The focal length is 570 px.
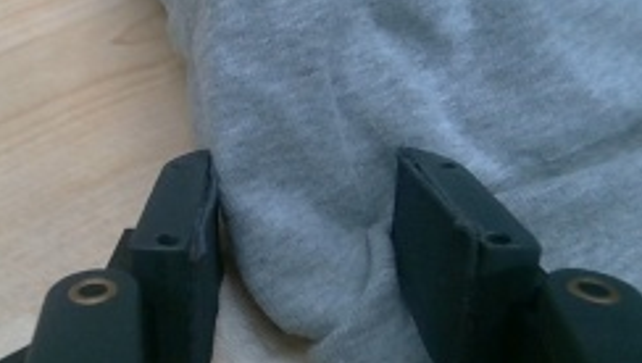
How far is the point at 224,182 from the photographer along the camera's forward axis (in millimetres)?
92

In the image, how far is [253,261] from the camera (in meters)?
0.091

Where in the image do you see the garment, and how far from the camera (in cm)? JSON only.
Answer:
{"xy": [485, 48], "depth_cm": 12.2}

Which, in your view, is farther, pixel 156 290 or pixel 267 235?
pixel 267 235

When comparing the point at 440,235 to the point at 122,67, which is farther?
the point at 122,67

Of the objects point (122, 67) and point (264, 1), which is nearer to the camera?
point (264, 1)

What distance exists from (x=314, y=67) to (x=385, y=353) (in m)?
0.048

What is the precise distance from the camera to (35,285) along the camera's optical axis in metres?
0.102

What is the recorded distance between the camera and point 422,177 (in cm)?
9.0

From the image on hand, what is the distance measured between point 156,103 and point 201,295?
0.199ft

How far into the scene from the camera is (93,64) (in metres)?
0.125

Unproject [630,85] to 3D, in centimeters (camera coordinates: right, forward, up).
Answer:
(6.2, 12.2, 1.9)

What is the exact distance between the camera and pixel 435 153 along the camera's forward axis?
9.9cm

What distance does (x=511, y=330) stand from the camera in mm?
76

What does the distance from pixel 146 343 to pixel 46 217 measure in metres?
0.054

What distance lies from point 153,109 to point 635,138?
0.097m

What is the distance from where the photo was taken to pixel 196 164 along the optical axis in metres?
0.091

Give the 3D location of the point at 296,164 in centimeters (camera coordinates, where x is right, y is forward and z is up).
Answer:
(-0.4, 9.5, 0.3)
